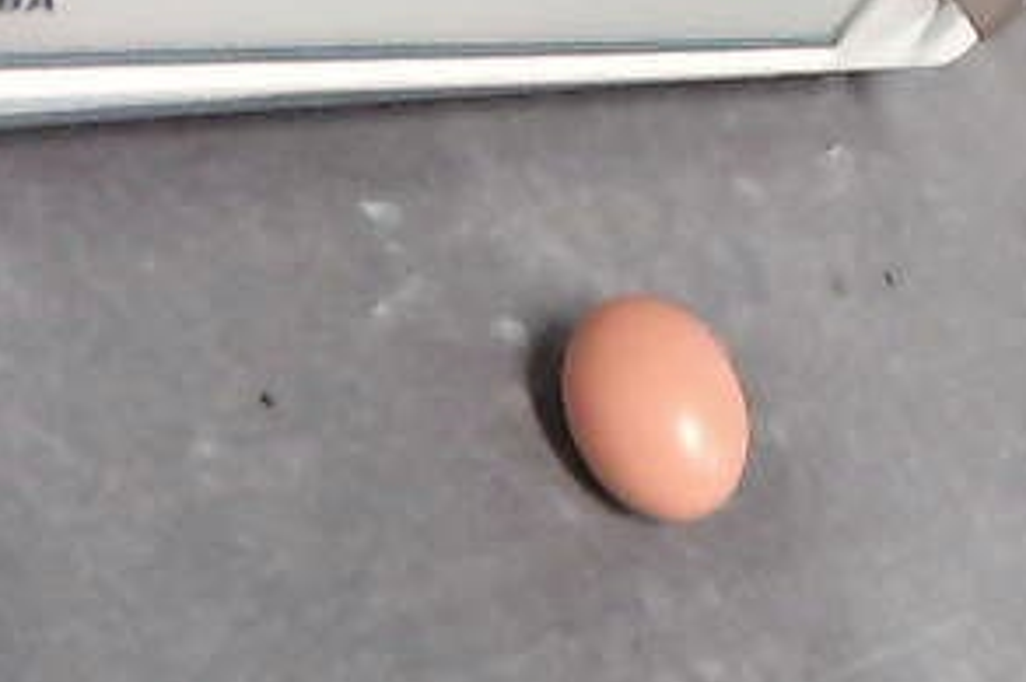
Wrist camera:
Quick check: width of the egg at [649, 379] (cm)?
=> About 4.4 cm across.
